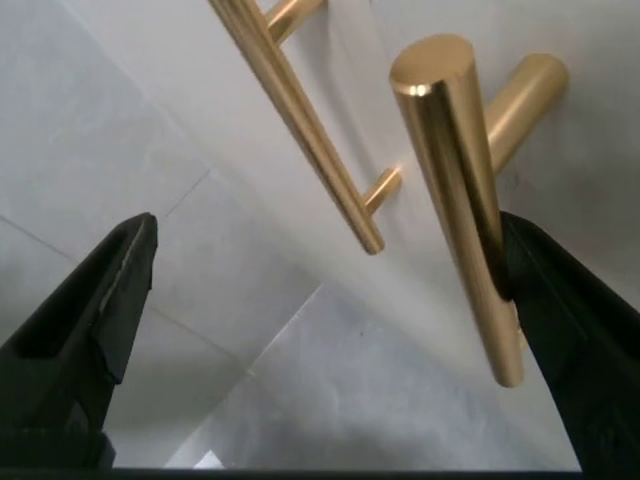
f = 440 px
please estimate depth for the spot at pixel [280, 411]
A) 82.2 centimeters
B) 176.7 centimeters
A
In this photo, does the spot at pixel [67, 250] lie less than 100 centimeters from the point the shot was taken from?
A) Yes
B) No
A
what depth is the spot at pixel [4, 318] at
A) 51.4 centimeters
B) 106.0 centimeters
A
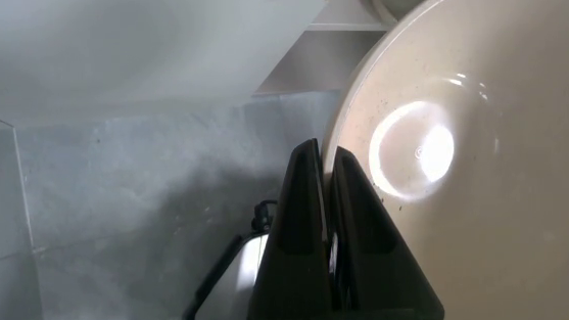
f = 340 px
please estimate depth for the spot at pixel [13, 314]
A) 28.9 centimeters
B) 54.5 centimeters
B
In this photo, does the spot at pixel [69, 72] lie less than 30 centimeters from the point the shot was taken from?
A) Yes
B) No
B
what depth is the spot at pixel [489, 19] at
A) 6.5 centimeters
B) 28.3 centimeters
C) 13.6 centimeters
C
